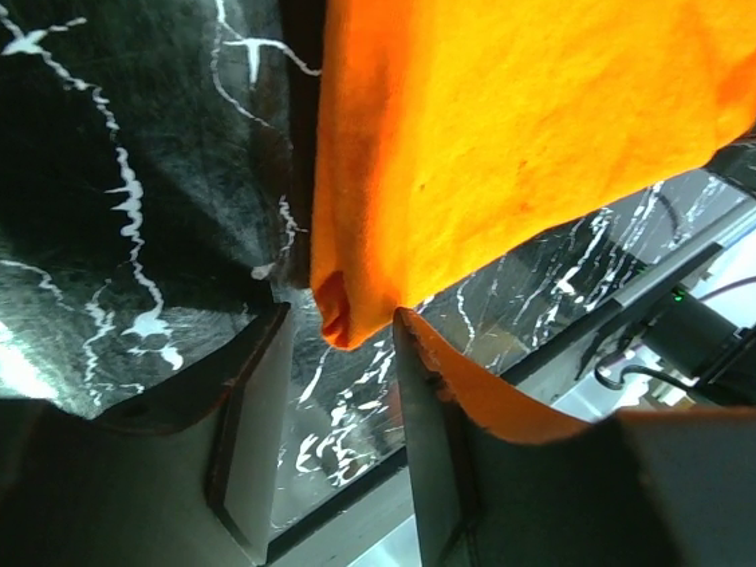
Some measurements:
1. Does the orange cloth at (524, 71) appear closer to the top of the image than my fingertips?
yes
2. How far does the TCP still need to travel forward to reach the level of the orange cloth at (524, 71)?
1.5 in
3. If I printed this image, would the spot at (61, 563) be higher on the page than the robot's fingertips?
no
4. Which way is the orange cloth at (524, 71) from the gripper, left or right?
right
